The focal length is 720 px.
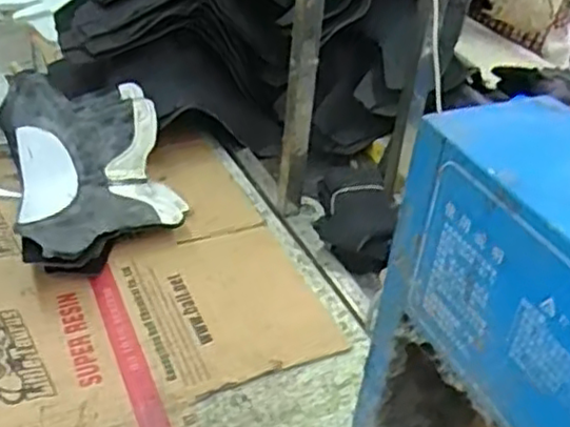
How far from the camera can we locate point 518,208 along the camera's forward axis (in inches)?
16.10

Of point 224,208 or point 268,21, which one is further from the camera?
point 268,21

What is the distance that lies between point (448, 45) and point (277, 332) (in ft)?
1.784

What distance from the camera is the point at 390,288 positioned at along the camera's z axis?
555 millimetres

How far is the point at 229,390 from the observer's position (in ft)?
2.360

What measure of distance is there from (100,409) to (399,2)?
27.41 inches

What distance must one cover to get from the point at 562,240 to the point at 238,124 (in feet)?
2.867

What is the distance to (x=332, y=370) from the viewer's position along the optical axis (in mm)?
752

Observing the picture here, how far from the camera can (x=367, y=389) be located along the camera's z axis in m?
0.629

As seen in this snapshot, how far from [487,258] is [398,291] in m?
0.110

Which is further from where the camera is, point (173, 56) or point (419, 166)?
point (173, 56)

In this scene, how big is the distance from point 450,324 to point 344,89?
2.187 ft

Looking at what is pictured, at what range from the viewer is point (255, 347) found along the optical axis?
2.529 ft

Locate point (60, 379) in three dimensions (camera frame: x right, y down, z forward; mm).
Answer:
(-224, 166, 708)

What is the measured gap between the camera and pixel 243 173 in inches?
42.08

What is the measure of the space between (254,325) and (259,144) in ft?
1.442

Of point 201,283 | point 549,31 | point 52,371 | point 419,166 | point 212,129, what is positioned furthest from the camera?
point 549,31

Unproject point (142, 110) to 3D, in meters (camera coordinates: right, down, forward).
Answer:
(-0.200, -0.144, 1.001)

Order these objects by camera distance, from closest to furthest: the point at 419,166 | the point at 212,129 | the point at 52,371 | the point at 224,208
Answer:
the point at 419,166
the point at 52,371
the point at 224,208
the point at 212,129

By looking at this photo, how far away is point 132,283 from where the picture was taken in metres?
0.827

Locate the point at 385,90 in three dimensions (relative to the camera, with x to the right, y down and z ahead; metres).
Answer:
(0.148, -0.181, 1.065)

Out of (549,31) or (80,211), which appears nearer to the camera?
(80,211)

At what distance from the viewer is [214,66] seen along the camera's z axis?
115.7cm
